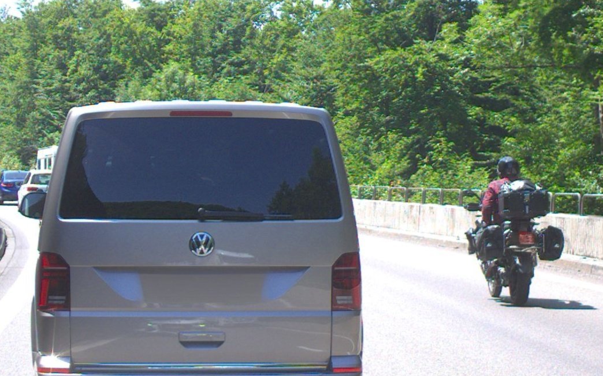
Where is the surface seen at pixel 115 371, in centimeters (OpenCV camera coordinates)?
(-96, 95, 1021)

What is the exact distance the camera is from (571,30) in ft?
177

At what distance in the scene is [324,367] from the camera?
10276 millimetres

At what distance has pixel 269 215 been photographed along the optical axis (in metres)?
10.3

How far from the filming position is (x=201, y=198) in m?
10.3

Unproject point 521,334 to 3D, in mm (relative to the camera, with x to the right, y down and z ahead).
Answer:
(2182, 1442, 19662)

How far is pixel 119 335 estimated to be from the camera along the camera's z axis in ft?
33.7

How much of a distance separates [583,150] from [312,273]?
4529 centimetres

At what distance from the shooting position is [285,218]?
10.3 meters

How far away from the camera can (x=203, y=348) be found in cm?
1023

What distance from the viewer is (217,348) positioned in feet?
33.6

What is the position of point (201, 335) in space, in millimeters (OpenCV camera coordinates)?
(-515, 760, 10242)

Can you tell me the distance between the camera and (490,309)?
917 inches
